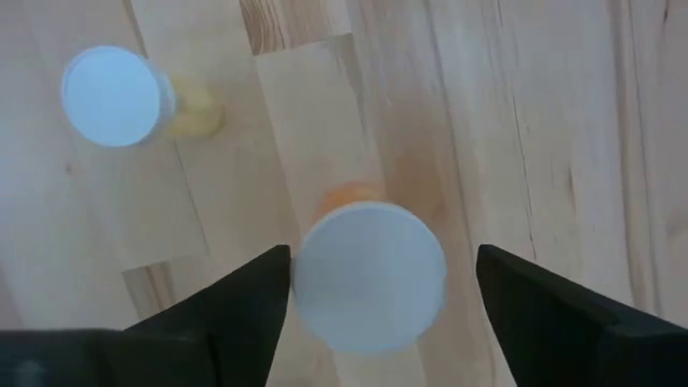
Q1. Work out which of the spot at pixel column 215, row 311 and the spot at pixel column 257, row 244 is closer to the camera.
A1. It looks like the spot at pixel column 215, row 311 is nearer.

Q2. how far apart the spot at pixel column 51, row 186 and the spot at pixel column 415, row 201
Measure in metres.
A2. 0.167 metres or so.

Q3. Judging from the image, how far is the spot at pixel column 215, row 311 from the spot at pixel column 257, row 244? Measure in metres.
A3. That's roughly 0.100 metres.

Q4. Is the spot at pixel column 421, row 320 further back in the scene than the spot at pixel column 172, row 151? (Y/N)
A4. N

